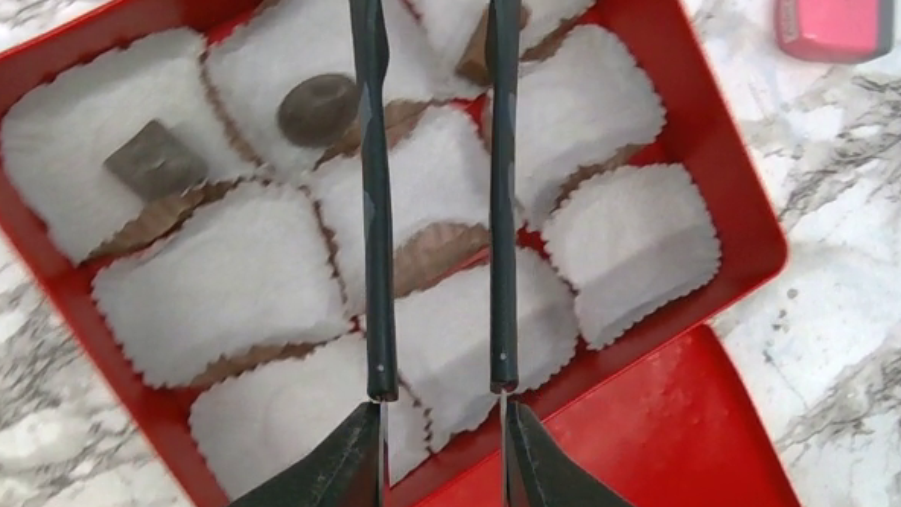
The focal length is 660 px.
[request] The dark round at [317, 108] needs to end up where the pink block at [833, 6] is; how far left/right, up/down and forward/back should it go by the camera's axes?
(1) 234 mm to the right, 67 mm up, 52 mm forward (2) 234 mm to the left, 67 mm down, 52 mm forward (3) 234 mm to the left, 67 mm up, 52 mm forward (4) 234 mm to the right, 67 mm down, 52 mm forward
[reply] (1) 234 mm to the right, 67 mm up, 52 mm forward
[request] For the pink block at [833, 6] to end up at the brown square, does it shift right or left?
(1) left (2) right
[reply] (1) left
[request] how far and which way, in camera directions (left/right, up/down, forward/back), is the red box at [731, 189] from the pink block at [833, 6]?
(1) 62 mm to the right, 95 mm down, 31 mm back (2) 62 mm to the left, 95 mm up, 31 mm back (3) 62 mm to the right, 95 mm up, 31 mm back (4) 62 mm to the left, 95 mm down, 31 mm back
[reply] (4) 62 mm to the left, 95 mm down, 31 mm back
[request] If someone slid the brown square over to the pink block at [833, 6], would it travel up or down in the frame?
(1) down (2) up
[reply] (2) up
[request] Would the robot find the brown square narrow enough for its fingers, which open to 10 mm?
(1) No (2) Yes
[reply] (1) No
